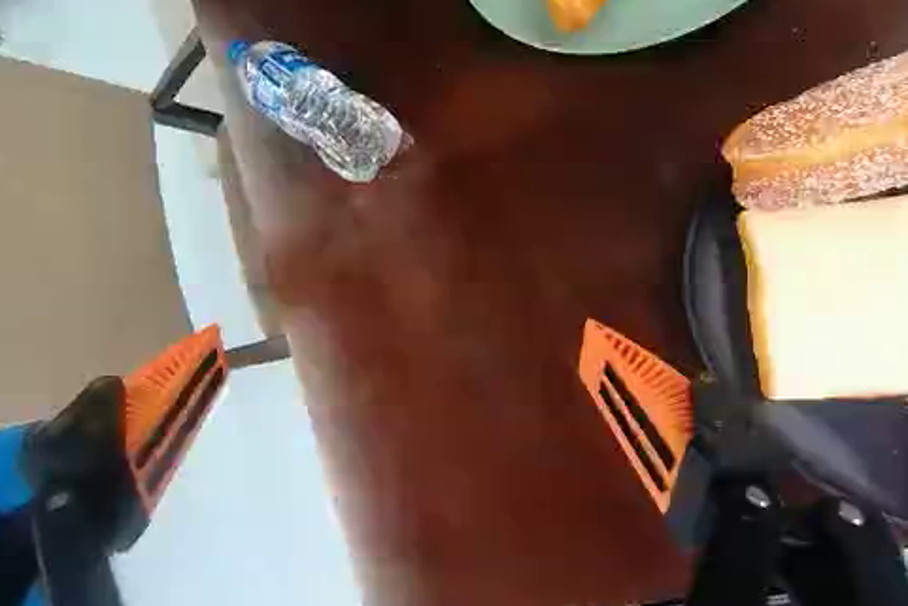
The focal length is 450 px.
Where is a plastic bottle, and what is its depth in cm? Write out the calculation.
Location: (352, 131)
Edges: (287, 132), (333, 74)
Apparent span = sqrt((333 - 287)**2 + (132 - 74)**2) = 74 px
True span ~ 6.0 cm
Distance from the camera = focal length * true span / apparent span = 450 * 6.0 / 74 = 36.5 cm
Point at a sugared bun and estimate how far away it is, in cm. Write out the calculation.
Location: (880, 129)
Edges: (845, 74), (884, 188)
Apparent span = sqrt((884 - 845)**2 + (188 - 74)**2) = 120 px
True span ~ 5.9 cm
Distance from the camera = focal length * true span / apparent span = 450 * 5.9 / 120 = 22.1 cm
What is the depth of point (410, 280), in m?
0.366
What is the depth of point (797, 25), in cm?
28.0
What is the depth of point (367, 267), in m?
0.383
